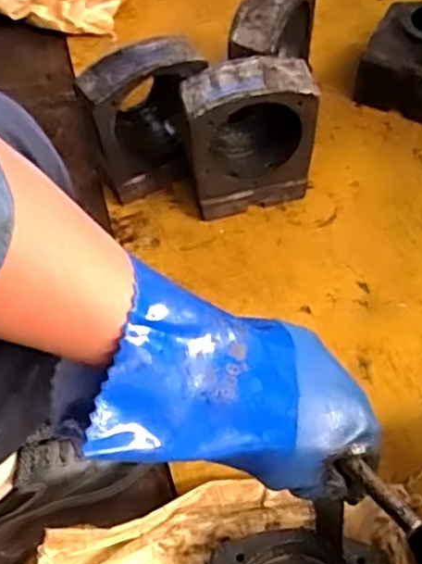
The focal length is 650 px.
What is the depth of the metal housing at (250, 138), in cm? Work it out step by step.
Edges: (241, 57), (241, 212)
True span ~ 19.6 cm
Span in pixels = 212 - 57 = 155 px
Depth = focal length * true span / span in pixels = 650 * 19.6 / 155 = 82.2 cm
